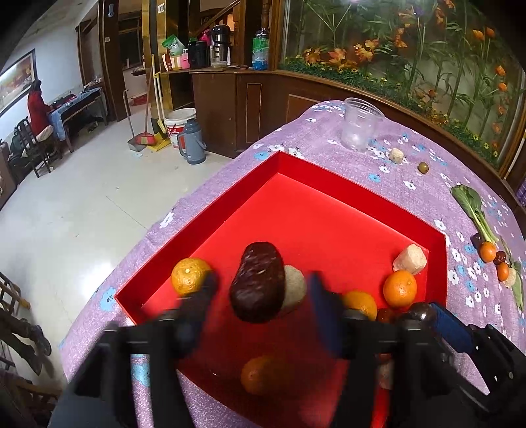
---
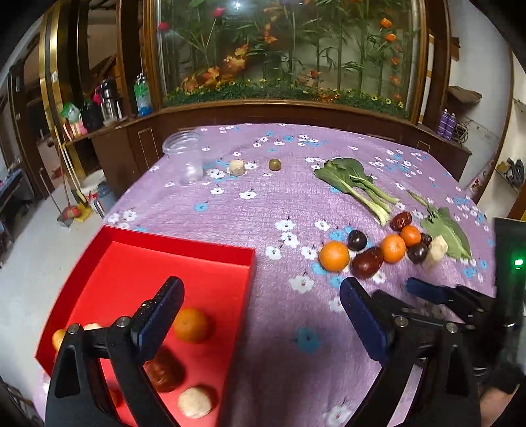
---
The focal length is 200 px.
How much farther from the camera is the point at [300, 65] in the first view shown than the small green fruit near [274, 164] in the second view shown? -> 63.6 centimetres
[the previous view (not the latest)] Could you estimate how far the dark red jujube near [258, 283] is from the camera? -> around 10.4 centimetres
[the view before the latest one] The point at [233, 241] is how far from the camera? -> around 18.8 centimetres
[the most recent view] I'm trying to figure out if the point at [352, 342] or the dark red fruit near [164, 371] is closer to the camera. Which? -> the dark red fruit near [164, 371]
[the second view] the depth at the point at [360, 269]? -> around 20.2 centimetres
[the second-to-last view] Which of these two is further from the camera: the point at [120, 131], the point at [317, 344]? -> the point at [120, 131]
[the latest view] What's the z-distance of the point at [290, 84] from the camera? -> around 105.2 centimetres
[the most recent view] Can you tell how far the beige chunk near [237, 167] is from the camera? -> around 36.6 centimetres
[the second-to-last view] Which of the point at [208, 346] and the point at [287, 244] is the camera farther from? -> the point at [287, 244]
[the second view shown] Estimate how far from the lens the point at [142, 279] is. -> around 21.1 centimetres
